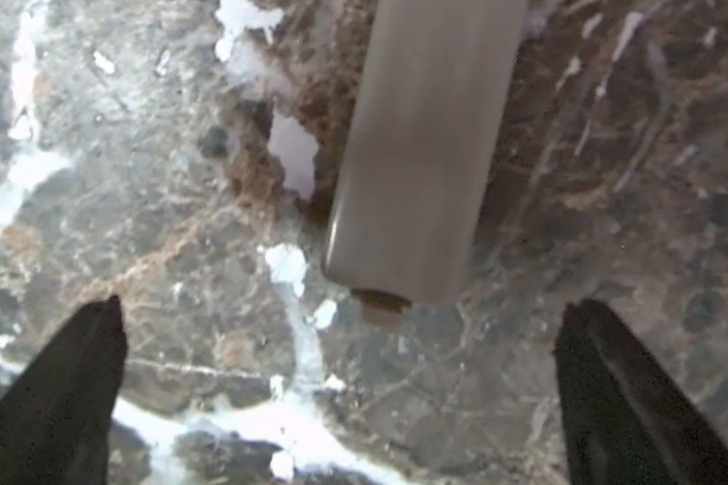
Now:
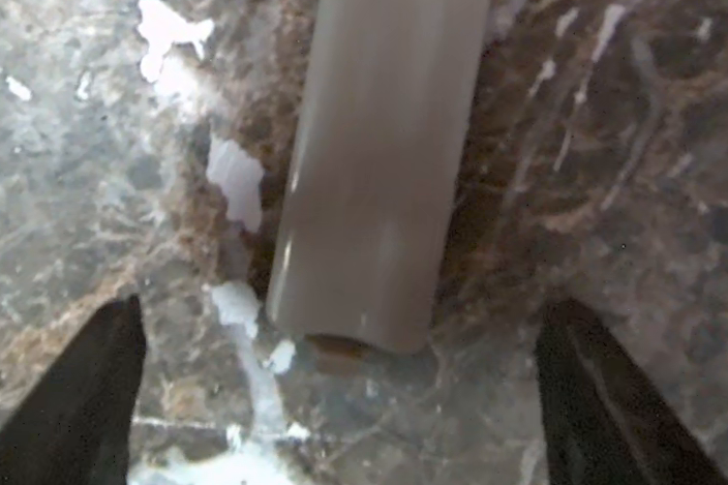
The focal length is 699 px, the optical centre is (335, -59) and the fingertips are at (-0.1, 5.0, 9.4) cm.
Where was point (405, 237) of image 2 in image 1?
[444, 208]
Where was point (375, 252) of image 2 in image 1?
[417, 221]
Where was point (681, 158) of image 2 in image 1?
[686, 149]
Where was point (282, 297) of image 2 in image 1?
[333, 257]
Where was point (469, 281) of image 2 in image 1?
[495, 251]
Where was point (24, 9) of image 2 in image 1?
out of view
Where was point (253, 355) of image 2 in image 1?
[299, 311]
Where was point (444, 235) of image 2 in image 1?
[477, 209]
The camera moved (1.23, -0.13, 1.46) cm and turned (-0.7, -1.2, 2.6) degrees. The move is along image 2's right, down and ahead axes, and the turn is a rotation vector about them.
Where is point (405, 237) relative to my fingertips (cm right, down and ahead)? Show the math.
Same point in image 1: (444, 208)
Lens distortion: small
Corrected for the turn = (444, 208) rotated by (0.7, 1.2, -2.6) degrees = (470, 194)
Parallax in x = 470 − 405 = 65 px
Pixels from centre = 470 − 335 = 135 px
Depth = (focal length × move right − pixels from centre × move ahead) / parallax = (699 × 1.23 − 135 × 1.46) / 65 = (859.77 − 197.1) / 65 = 662.67 / 65 = 10.2 cm
Right of the camera ≈ 1.0 cm
Down from the camera ≈ 4.0 cm
Offset = (right, down, depth) − fingertips = (1.0, 4.0, 10.2) − (-0.1, 5.0, 9.4) = (1.1, -1.0, 0.8) cm
If I closed now, would that point be between the fingertips? maybe
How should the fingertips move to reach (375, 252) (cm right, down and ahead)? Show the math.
Same point in image 1: (417, 221)
Lens distortion: small
Corrected for the turn = (417, 221) rotated by (0.7, 1.2, -2.6) degrees = (444, 208)
Parallax in x = 444 − 375 = 69 px
Pixels from centre = 444 − 335 = 109 px
Depth = (focal length × move right − pixels from centre × move ahead) / parallax = (699 × 1.23 − 109 × 1.46) / 69 = (859.77 − 159.14) / 69 = 700.63 / 69 = 10.2 cm
Right of the camera ≈ 0.6 cm
Down from the camera ≈ 4.2 cm
Offset = (right, down, depth) − fingertips = (0.6, 4.2, 10.2) − (-0.1, 5.0, 9.4) = (0.7, -0.8, 0.8) cm
If I closed now, would that point be between the fingertips? maybe
